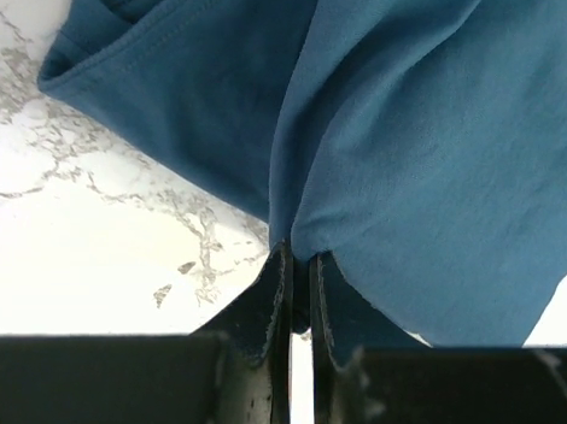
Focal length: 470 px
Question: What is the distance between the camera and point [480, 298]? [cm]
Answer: It's 23.9cm away.

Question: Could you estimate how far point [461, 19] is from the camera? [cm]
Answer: 16.0cm from the camera.

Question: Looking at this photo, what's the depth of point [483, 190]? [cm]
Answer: Roughly 20.7cm.

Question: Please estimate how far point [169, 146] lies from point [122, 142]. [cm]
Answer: Just about 2.0cm.

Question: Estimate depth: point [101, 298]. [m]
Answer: Estimated at 0.237m.

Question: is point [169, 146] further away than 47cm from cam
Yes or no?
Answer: no

